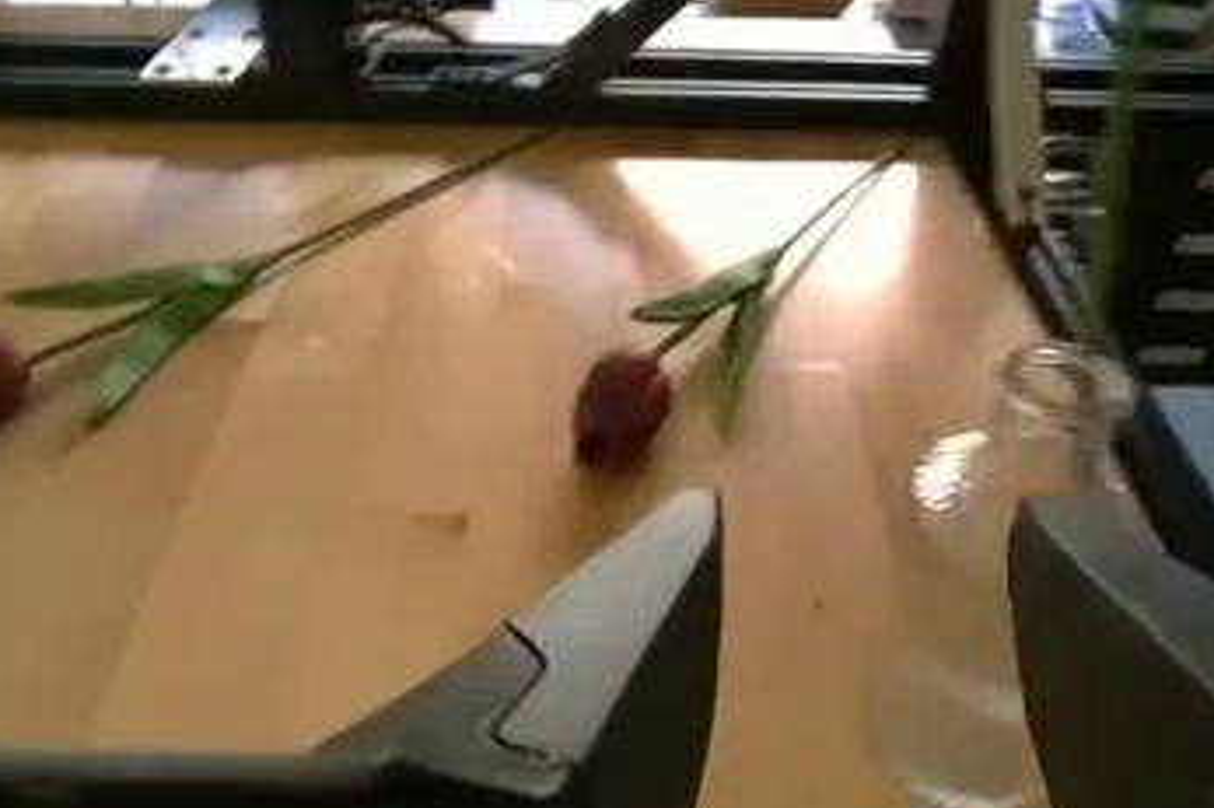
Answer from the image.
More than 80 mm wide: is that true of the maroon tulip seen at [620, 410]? No
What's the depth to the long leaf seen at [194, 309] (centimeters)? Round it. 46 cm
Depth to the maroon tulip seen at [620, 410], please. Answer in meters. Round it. 0.40 m
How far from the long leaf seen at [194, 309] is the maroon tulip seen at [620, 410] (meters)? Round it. 0.20 m
